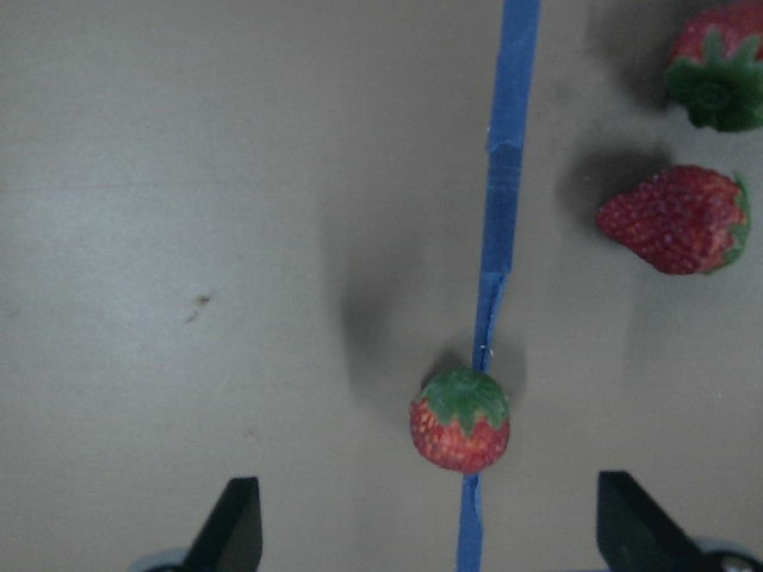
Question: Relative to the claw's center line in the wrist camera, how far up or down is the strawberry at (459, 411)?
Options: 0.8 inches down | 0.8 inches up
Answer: 0.8 inches up

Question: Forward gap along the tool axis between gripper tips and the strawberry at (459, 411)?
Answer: 0.3 inches

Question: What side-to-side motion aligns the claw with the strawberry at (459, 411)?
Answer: 0.4 inches right

